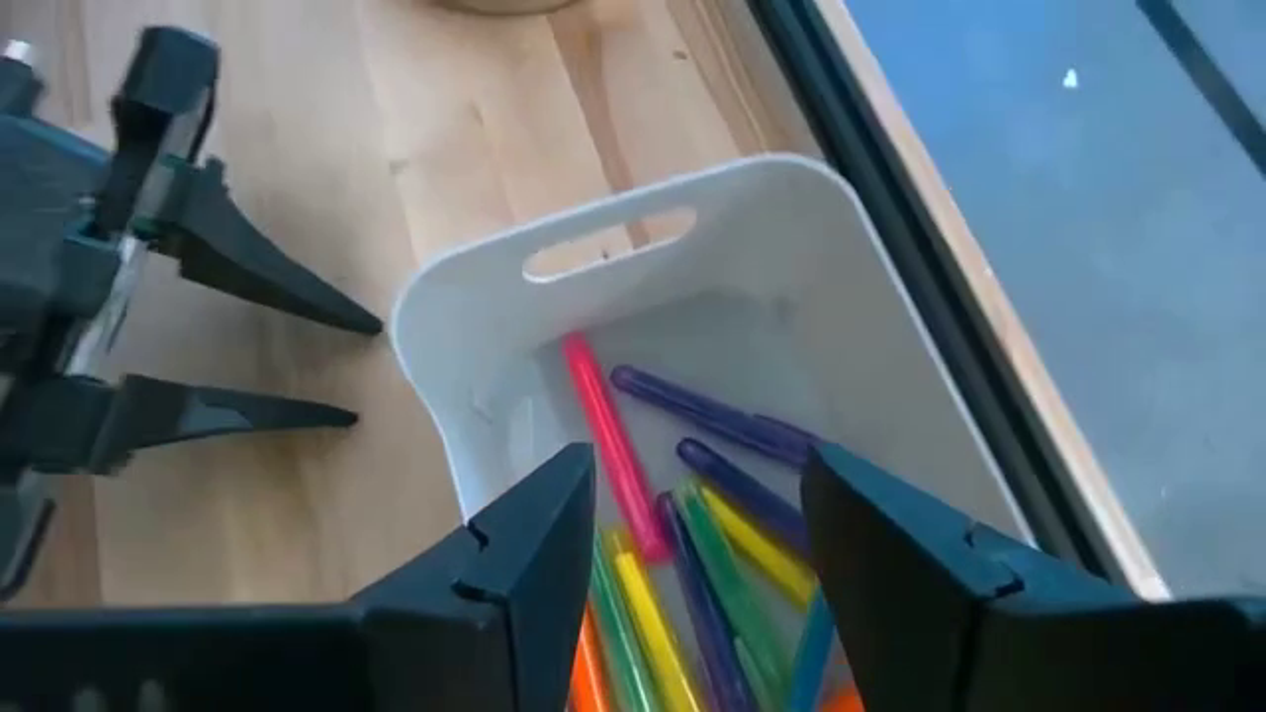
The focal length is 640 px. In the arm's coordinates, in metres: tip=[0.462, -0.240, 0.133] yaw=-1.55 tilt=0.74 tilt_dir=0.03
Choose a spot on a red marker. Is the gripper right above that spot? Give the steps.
Red marker: pixel (626, 475)
Going straight down, the gripper lands at: (678, 539)
Gap right in the image ≈ -0.019 m
Gap up in the image ≈ 0.022 m
Image right, in the arm's axes = (cos(yaw), sin(yaw)) = (cos(-1.55), sin(-1.55)) = (0.021, -1.000)
Image up, in the arm's axes = (-sin(yaw), cos(yaw)) = (1.000, 0.021)
Move = gap right × image right + gap up × image up = -0.019 × (0.021, -1.000) + 0.022 × (1.000, 0.021) = (0.022, 0.019) m
New position = tip + move = (0.462, -0.240) + (0.022, 0.019) = (0.484, -0.221) m
Length of the move = √(0.022² + 0.019²) = 0.029 m
Lined up (within 0.02 m)? 0.029 ≥ 0.02, so no
